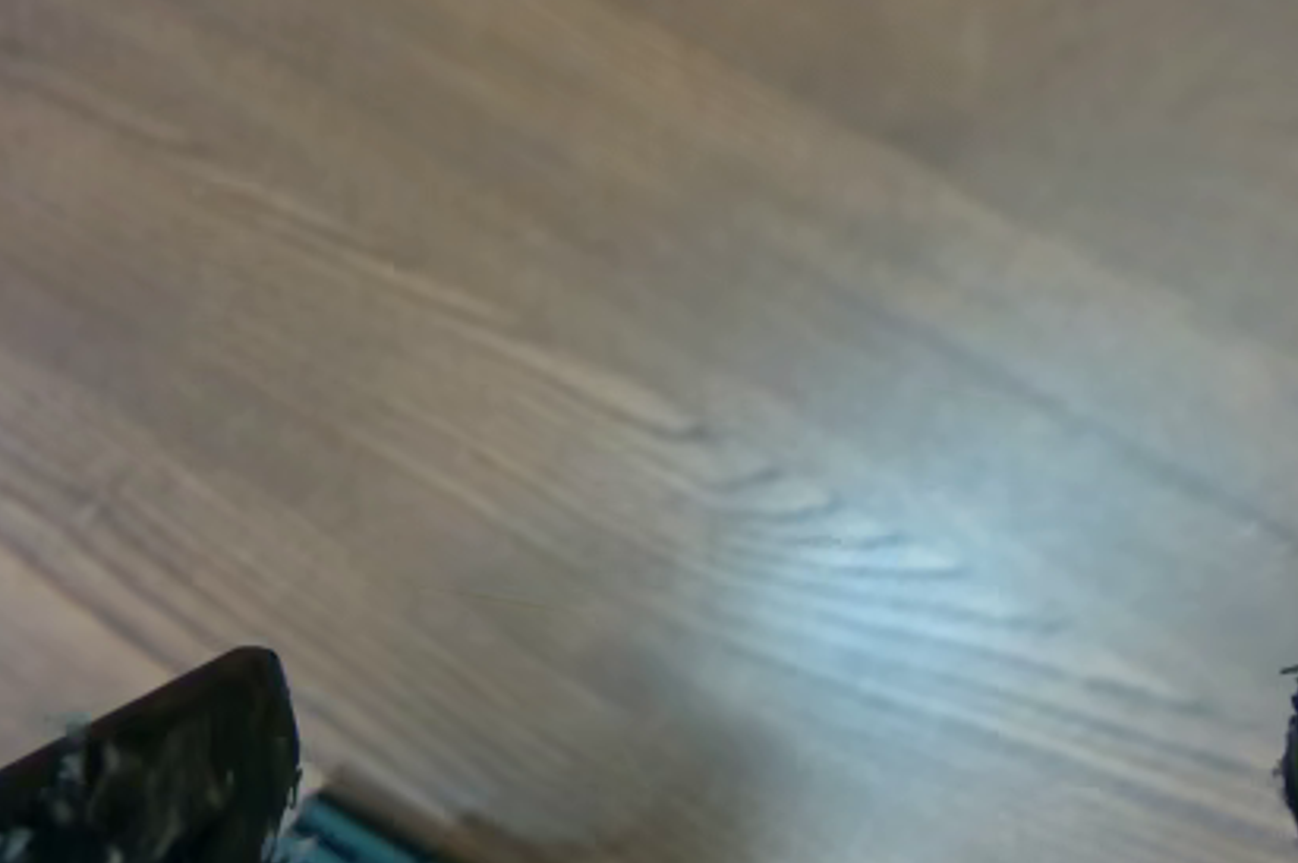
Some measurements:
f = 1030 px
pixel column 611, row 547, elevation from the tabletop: 0.0 cm
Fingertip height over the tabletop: 35.8 cm
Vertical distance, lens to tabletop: 45.9 cm
